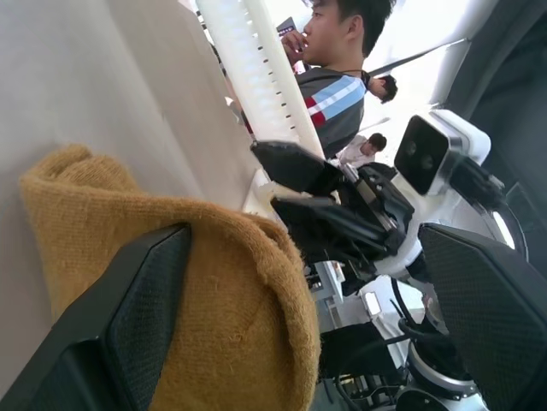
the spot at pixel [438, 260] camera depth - 90mm
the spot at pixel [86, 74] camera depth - 194mm
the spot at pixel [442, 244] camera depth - 88mm
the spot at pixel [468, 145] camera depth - 182mm
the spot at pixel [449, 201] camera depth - 201mm
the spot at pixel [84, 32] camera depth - 209mm
